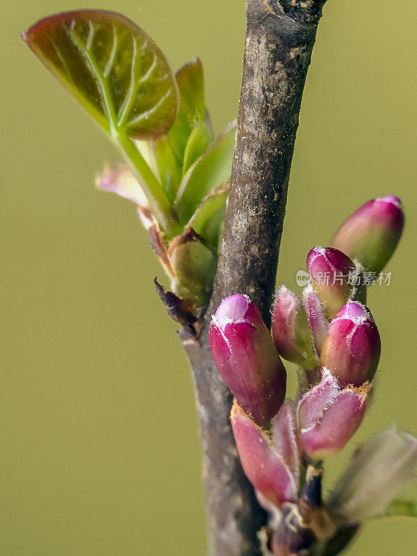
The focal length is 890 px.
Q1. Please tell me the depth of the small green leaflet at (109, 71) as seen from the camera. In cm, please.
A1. ~6 cm

